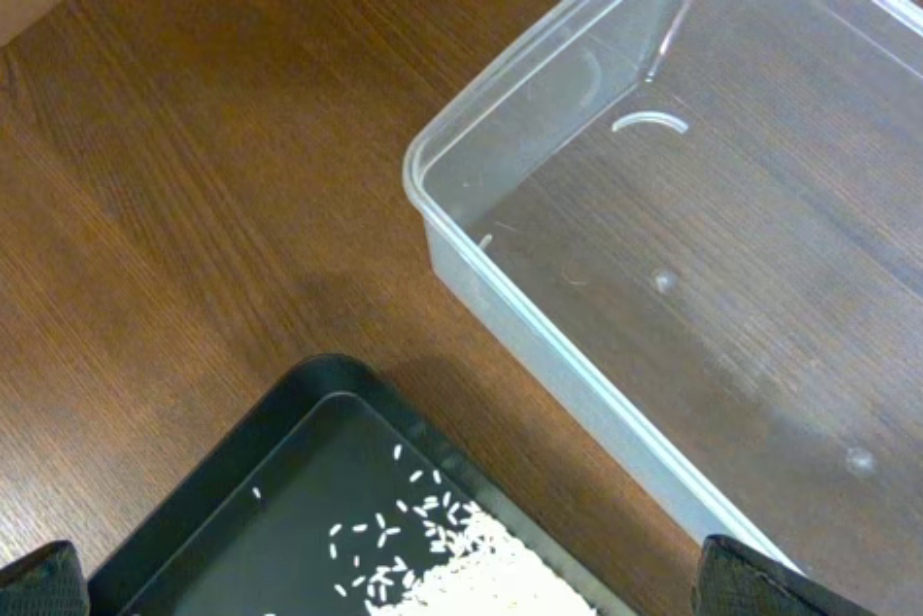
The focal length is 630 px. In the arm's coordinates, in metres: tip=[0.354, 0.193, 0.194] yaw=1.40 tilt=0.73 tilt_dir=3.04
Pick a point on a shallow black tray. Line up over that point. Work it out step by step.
Shallow black tray: pixel (222, 562)
Going straight down, the gripper lands at: (417, 540)
Offset right in the image ≈ -0.089 m
Offset up in the image ≈ -0.011 m
Image right, in the arm's axes = (cos(yaw), sin(yaw)) = (cos(1.40), sin(1.40)) = (0.170, 0.985)
Image up, in the arm's axes = (-sin(yaw), cos(yaw)) = (-0.985, 0.170)
Move = offset right × image right + offset up × image up = -0.089 × (0.170, 0.985) + (-0.011) × (-0.985, 0.170) = (-0.004, -0.090) m
New position = tip + move = (0.354, 0.193) + (-0.004, -0.090) = (0.350, 0.103) m
Distance to move = √((-0.004)² + (-0.090)²) = 0.090 m
Lined up to begin with (within 0.02 m)? 0.090 ≥ 0.02, so no
